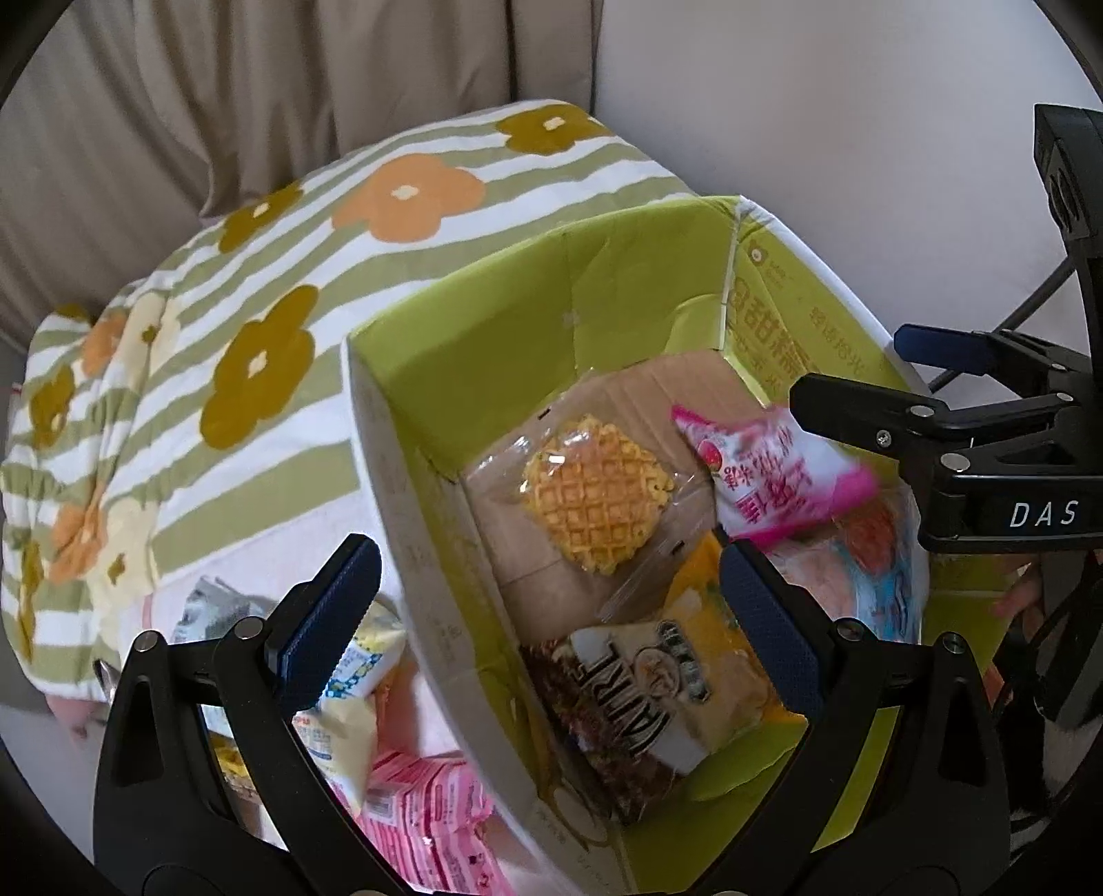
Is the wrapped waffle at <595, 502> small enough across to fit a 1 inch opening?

no

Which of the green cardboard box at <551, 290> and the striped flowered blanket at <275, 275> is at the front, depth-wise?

the green cardboard box

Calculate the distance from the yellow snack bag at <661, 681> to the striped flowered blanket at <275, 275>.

about 32.4 inches

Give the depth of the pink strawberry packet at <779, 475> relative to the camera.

about 7.7 inches

